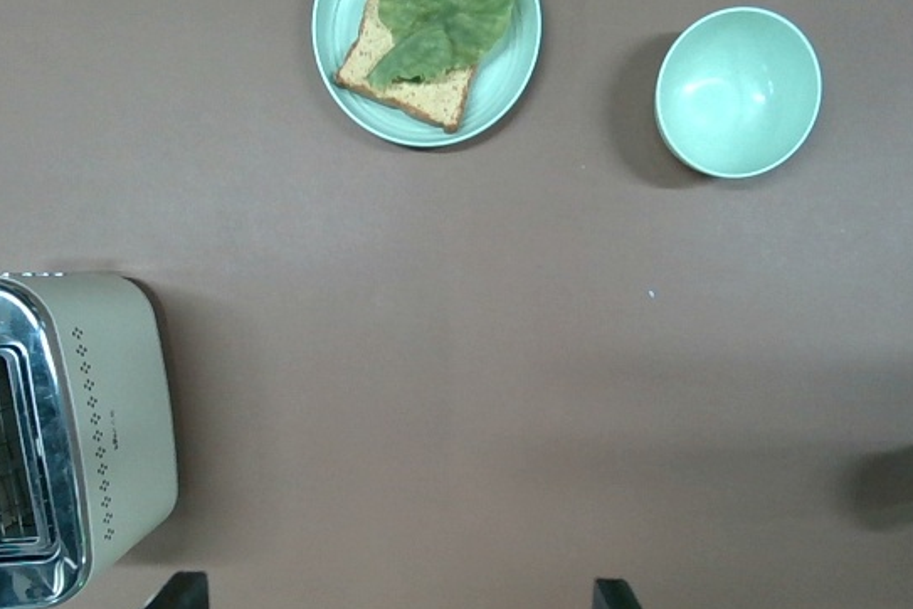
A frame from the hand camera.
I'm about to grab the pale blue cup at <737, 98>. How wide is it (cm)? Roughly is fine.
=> Approximately 13 cm.
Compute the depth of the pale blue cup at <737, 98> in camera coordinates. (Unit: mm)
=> Its depth is about 568 mm.
